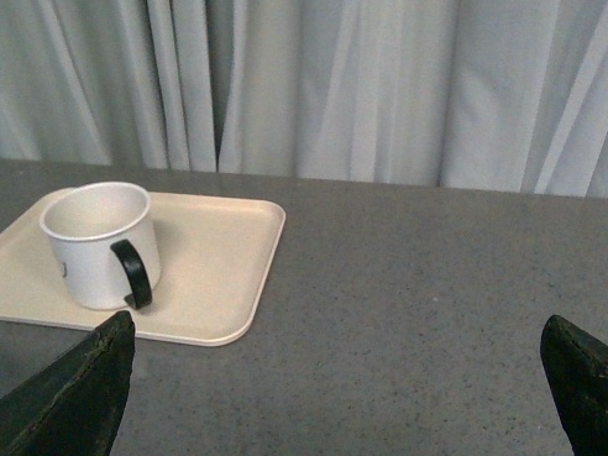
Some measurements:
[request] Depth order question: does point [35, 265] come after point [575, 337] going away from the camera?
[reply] Yes.
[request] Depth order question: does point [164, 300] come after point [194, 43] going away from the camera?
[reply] No.
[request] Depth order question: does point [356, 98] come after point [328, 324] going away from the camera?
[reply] Yes.
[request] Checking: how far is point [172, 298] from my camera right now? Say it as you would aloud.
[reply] Eighteen inches.
